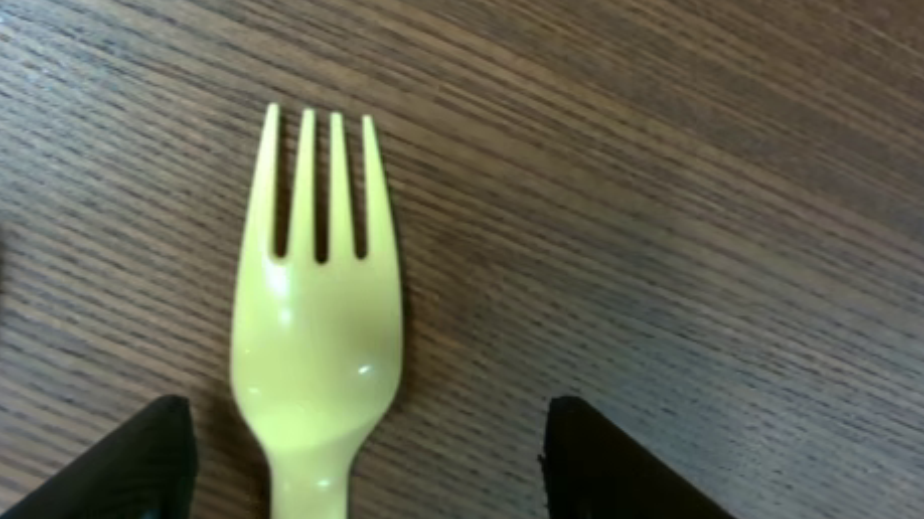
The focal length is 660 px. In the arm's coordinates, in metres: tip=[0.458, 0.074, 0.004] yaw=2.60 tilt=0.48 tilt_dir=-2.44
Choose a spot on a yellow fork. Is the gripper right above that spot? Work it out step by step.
Yellow fork: at (319, 308)
Where the gripper would land: (358, 403)
Error right in the image ≈ -0.007 m
Error up in the image ≈ 0.015 m
Image right, in the arm's axes = (cos(yaw), sin(yaw)) = (cos(2.60), sin(2.60)) = (-0.857, 0.516)
Image up, in the arm's axes = (-sin(yaw), cos(yaw)) = (-0.516, -0.857)
Move = error right × image right + error up × image up = -0.007 × (-0.857, 0.516) + 0.015 × (-0.516, -0.857) = (-0.002, -0.016) m
Goal = tip + move = (0.458, 0.074) + (-0.002, -0.016) = (0.456, 0.058) m
Distance to move = √((-0.002)² + (-0.016)²) = 0.016 m
Lined up (within 0.02 m)? 0.016 < 0.02, so yes
